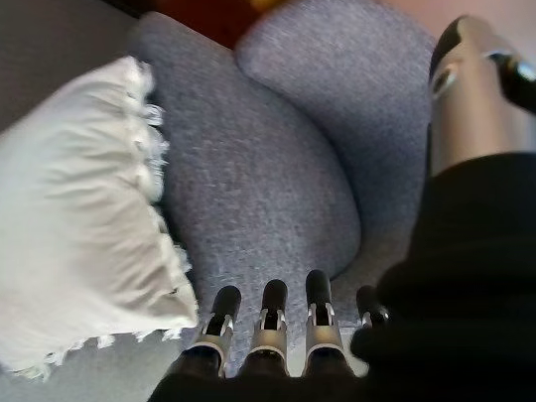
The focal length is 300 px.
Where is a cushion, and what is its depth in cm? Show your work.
Location: (69, 239)
Edges: (46, 99), (91, 338)
Span in pixels = √((91 - 46)² + (338 - 99)²) = 243 px
Real span ≈ 32.8 cm
Distance from the camera = focal length × real span / span in pixels = 300 × 32.8 / 243 = 40.5 cm
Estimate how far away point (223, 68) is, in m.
0.619
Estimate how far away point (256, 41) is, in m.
0.646
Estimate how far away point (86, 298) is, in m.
0.373
